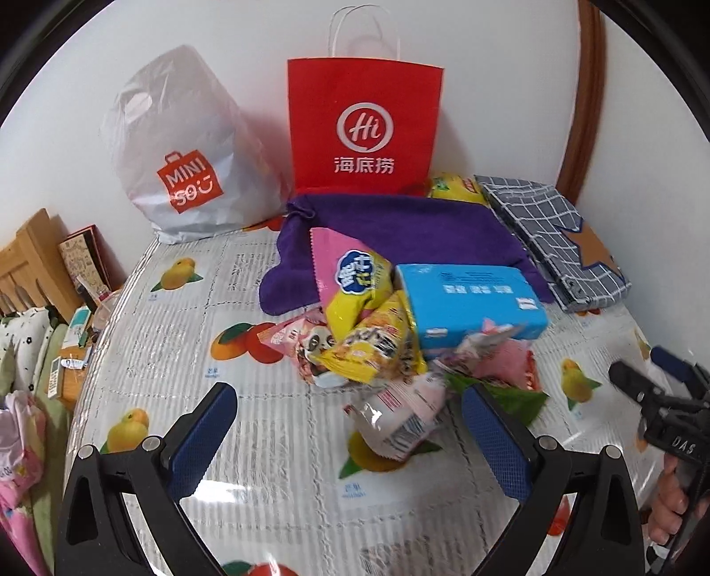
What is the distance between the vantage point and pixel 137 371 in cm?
23.2

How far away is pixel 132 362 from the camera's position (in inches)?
9.39

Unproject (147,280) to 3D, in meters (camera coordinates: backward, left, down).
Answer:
(-0.329, 0.306, -0.041)

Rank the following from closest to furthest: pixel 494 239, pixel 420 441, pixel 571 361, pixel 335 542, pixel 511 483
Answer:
pixel 511 483, pixel 335 542, pixel 420 441, pixel 571 361, pixel 494 239

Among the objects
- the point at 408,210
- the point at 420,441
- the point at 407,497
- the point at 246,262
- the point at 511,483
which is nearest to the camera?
the point at 511,483

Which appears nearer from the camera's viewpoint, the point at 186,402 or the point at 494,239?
the point at 186,402

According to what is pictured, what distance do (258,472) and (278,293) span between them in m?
0.18

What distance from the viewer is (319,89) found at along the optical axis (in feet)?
0.96

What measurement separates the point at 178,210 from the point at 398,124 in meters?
0.36

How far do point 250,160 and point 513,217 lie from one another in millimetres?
428

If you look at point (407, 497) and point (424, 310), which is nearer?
point (407, 497)

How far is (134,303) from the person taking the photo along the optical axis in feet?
0.98

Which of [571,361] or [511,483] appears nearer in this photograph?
[511,483]

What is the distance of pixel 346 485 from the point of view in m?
0.18

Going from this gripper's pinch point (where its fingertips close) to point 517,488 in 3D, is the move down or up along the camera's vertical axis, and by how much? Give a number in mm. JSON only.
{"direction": "down", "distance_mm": 19}

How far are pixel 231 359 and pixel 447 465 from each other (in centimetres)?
22.4

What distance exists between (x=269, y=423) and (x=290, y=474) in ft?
0.16

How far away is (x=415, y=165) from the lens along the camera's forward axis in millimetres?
395

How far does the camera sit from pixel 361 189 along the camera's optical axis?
0.42 m

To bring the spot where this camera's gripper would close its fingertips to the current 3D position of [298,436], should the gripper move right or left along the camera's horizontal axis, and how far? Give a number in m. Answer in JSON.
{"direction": "left", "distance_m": 0.042}

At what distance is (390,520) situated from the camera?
0.16 m

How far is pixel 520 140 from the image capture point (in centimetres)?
46.0

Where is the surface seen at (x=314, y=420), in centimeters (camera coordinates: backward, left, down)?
(-21.7, 3.0, 9.5)

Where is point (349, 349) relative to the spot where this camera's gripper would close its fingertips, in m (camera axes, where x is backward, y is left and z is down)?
(-0.052, 0.000, -0.007)

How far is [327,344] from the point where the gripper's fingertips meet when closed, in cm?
9.4

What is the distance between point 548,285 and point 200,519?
505 mm

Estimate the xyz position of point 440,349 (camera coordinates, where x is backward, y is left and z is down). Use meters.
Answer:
(-0.242, -0.085, 0.038)
